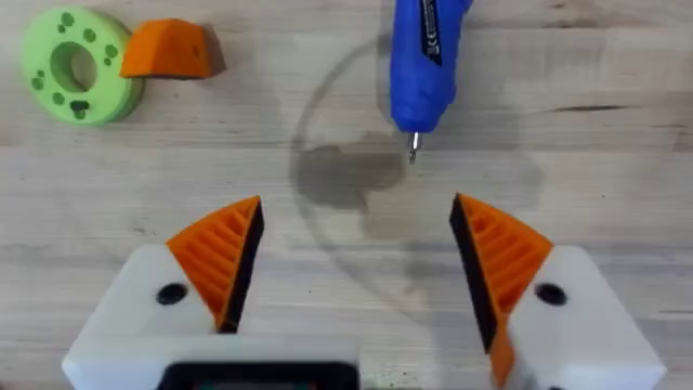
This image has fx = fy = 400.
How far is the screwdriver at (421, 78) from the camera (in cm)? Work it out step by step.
Actual size ≈ 4.6 cm
Edges: (389, 76), (455, 81)
Apparent size = sqrt((455 - 389)^2 + (81 - 76)^2) = 66 px
Depth = focal length * actual size / apparent size = 400 * 4.6 / 66 = 27.9 cm
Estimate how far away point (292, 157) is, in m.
0.330
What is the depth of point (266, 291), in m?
0.364
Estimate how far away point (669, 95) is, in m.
0.300
